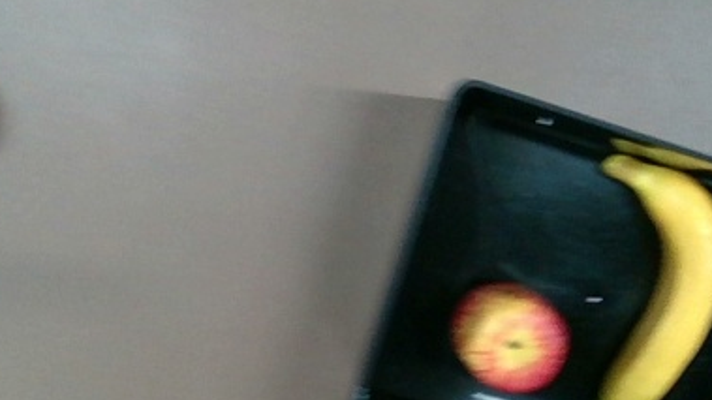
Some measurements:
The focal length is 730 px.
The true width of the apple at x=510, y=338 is 8.1 cm.
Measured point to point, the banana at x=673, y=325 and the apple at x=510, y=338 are 12.3 cm apart.
